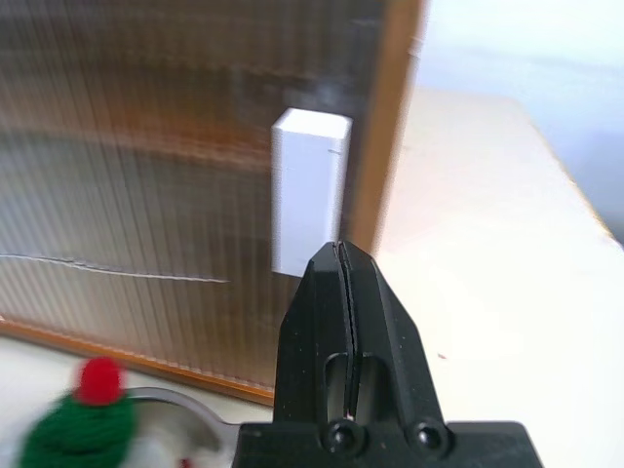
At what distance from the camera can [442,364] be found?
10.33 inches

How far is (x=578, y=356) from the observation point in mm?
273

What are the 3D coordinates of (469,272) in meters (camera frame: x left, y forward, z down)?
(-0.145, 0.340, 0.036)

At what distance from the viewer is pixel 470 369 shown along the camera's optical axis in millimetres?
262

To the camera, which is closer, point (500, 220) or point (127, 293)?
point (127, 293)

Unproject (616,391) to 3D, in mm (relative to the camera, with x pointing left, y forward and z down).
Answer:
(-210, 255, 108)

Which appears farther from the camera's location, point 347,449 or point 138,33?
point 138,33

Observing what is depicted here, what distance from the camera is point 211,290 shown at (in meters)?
0.184

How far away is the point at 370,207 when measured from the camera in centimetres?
14.3

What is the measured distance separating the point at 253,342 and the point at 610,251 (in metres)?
0.375

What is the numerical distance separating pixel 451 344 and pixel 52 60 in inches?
11.13

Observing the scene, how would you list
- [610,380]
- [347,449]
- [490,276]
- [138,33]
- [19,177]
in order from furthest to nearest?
[490,276] > [610,380] > [19,177] > [138,33] > [347,449]

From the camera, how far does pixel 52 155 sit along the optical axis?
16.1cm

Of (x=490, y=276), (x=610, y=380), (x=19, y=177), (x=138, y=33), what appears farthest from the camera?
(x=490, y=276)

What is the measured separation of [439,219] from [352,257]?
1.090 feet

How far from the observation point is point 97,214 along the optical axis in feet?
0.568

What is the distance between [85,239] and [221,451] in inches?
5.18

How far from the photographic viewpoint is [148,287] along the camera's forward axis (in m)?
0.194

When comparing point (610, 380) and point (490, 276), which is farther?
point (490, 276)

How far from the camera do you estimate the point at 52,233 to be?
0.187 m

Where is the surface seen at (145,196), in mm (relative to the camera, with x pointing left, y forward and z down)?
(68, 162, -15)

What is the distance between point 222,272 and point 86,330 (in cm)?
11.7

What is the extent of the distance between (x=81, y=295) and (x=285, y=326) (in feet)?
0.597
